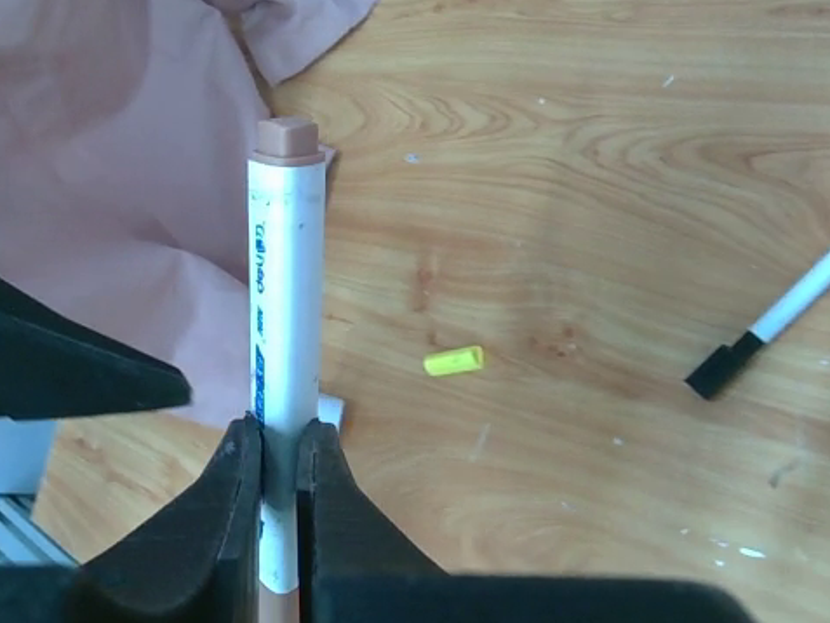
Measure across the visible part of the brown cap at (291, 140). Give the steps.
Real size ≈ 1.0 cm
Endpoints: (258, 140), (319, 140)
Size in pixels = 319 − 258 = 61 px
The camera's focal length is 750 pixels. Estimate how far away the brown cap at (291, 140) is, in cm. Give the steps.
Distance from the camera = focal length × real size ÷ size in pixels = 750 × 1.0 ÷ 61 = 12.3 cm
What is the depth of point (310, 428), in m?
0.137
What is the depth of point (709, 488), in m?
0.320
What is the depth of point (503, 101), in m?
0.413
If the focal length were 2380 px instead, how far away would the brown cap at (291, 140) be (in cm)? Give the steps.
Distance from the camera = focal length × real size ÷ size in pixels = 2380 × 1.0 ÷ 61 = 39.0 cm
